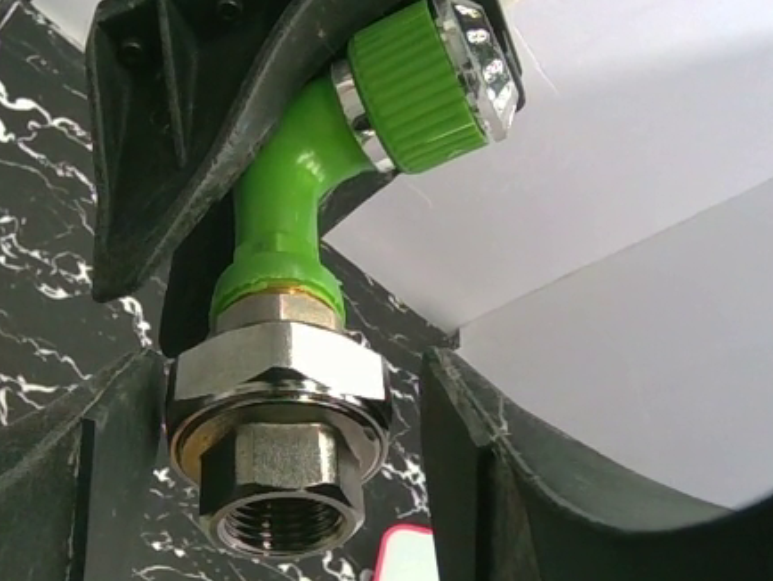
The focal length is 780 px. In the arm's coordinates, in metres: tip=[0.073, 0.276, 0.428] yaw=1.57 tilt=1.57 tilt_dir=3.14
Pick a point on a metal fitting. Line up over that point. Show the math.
Metal fitting: pixel (276, 419)
Going straight down, the gripper lands at: (286, 363)
Error right in the image ~ -0.011 m
Error up in the image ~ -0.020 m
Image right, in the arm's axes = (cos(yaw), sin(yaw)) = (cos(1.57), sin(1.57)) = (0.001, 1.000)
Image up, in the arm's axes = (-sin(yaw), cos(yaw)) = (-1.000, 0.001)
Move = error right * image right + error up * image up = -0.011 * (0.001, 1.000) + (-0.020) * (-1.000, 0.001) = (0.020, -0.011) m
Goal = tip + move = (0.073, 0.276) + (0.020, -0.011) = (0.093, 0.265) m
Distance to move = sqrt(0.020**2 + (-0.011)**2) = 0.023 m
Lined up to begin with (within 0.02 m)? 0.023 >= 0.02, so no
